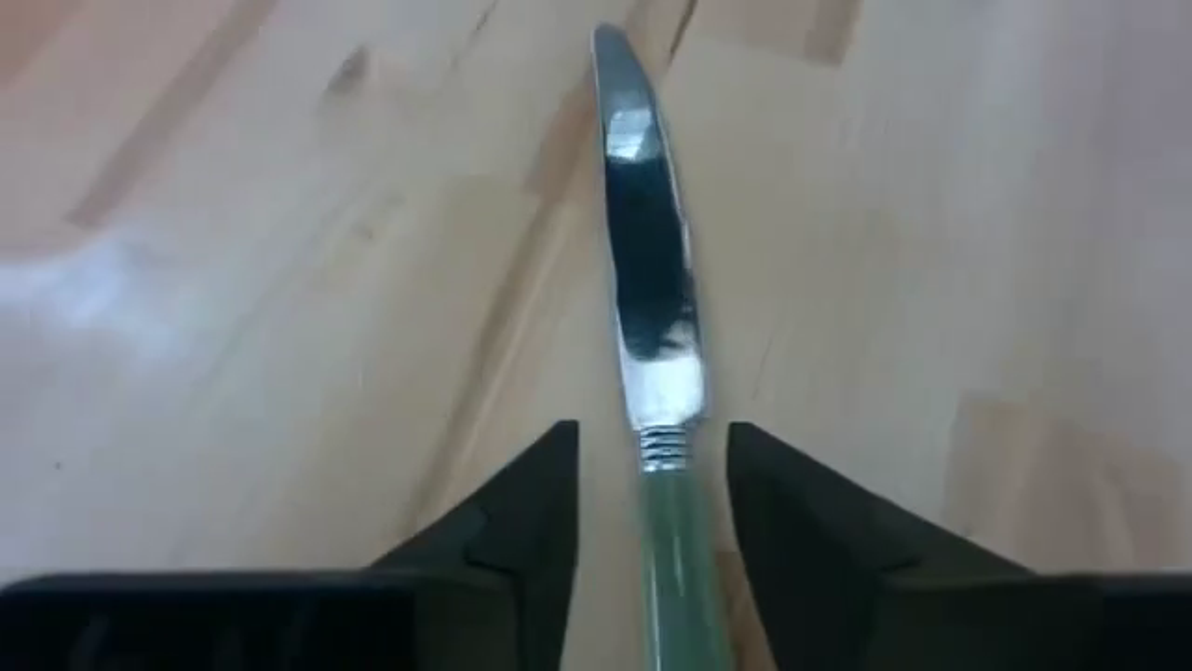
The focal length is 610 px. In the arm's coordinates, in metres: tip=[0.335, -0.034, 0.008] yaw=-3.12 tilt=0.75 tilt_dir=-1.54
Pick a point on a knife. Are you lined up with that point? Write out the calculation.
Knife: pixel (656, 317)
Spot straight below the gripper: (652, 459)
Gap right in the image ≈ 0.002 m
Gap up in the image ≈ 0.031 m
Image right, in the arm's axes = (cos(yaw), sin(yaw)) = (cos(-3.12), sin(-3.12)) = (-1.000, -0.022)
Image up, in the arm's axes = (-sin(yaw), cos(yaw)) = (0.022, -1.000)
Move = gap right × image right + gap up × image up = 0.002 × (-1.000, -0.022) + 0.031 × (0.022, -1.000) = (-0.001, -0.031) m
New position = tip + move = (0.335, -0.034) + (-0.001, -0.031) = (0.334, -0.065) m
Length of the move = √((-0.001)² + (-0.031)²) = 0.031 m
Lined up (within 0.02 m)? 0.031 ≥ 0.02, so no
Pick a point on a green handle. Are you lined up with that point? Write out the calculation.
Green handle: pixel (684, 612)
Spot straight below the gripper: (652, 459)
Gap right in the image ≈ 0.005 m
Gap up in the image ≈ -0.028 m
Image right, in the arm's axes = (cos(yaw), sin(yaw)) = (cos(-3.12), sin(-3.12)) = (-1.000, -0.022)
Image up, in the arm's axes = (-sin(yaw), cos(yaw)) = (0.022, -1.000)
Move = gap right × image right + gap up × image up = 0.005 × (-1.000, -0.022) + (-0.028) × (0.022, -1.000) = (-0.006, 0.028) m
New position = tip + move = (0.335, -0.034) + (-0.006, 0.028) = (0.329, -0.006) m
Length of the move = √((-0.006)² + 0.028²) = 0.029 m
Lined up (within 0.02 m)? 0.029 ≥ 0.02, so no
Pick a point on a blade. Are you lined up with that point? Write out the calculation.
Blade: pixel (647, 226)
Spot straight below the gripper: (652, 459)
Gap right in the image ≈ 0.001 m
Gap up in the image ≈ 0.054 m
Image right, in the arm's axes = (cos(yaw), sin(yaw)) = (cos(-3.12), sin(-3.12)) = (-1.000, -0.022)
Image up, in the arm's axes = (-sin(yaw), cos(yaw)) = (0.022, -1.000)
Move = gap right × image right + gap up × image up = 0.001 × (-1.000, -0.022) + 0.054 × (0.022, -1.000) = (0.000, -0.054) m
New position = tip + move = (0.335, -0.034) + (0.000, -0.054) = (0.335, -0.088) m
Length of the move = √(0.000² + (-0.054)²) = 0.054 m
Lined up (within 0.02 m)? 0.054 ≥ 0.02, so no
